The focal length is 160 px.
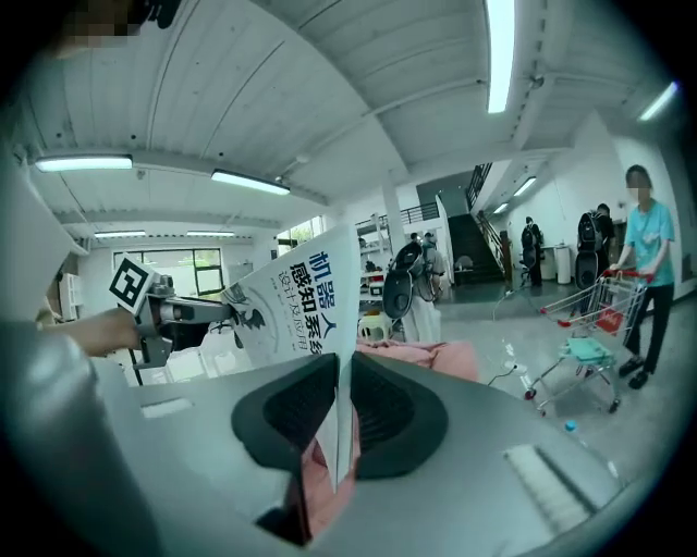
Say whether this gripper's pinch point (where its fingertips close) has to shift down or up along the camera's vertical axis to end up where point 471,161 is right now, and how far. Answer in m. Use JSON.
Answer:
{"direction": "up", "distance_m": 1.872}

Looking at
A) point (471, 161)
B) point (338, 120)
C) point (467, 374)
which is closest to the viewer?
point (467, 374)

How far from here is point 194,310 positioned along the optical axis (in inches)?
7.14

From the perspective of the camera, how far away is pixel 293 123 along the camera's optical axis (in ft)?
4.703

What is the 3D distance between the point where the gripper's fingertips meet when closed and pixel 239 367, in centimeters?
274.7

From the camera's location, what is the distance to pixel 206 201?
2475 mm

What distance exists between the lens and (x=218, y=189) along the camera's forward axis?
88.78 inches

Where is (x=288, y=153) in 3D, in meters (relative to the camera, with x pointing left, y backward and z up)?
(0.804, -1.934, 1.642)

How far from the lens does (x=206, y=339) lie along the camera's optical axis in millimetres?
2982

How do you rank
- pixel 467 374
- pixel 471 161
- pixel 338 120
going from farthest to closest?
pixel 471 161, pixel 338 120, pixel 467 374

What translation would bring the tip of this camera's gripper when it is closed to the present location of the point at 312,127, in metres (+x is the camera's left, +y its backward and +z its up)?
(0.392, -1.446, 1.752)

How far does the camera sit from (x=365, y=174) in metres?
2.786

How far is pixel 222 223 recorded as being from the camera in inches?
129.01

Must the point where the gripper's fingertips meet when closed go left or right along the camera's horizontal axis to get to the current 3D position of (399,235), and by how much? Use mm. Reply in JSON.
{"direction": "right", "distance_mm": 965}

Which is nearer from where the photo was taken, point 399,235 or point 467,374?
point 467,374

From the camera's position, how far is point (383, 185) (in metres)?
2.860

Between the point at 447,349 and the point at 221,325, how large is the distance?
4.989 meters

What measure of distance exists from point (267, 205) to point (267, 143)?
185.4cm

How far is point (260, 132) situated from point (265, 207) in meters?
2.135

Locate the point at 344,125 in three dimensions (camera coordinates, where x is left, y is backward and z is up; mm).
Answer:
(15, -1592, 1757)

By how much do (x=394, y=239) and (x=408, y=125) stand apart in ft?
5.937

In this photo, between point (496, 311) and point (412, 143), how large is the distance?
2.932m

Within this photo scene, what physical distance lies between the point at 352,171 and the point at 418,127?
1309mm

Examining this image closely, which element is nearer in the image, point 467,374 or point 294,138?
point 467,374

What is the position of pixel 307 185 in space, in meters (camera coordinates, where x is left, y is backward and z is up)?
(0.726, -2.877, 1.643)

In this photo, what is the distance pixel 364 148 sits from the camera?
2.063 meters

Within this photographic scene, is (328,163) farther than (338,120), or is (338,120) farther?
(328,163)
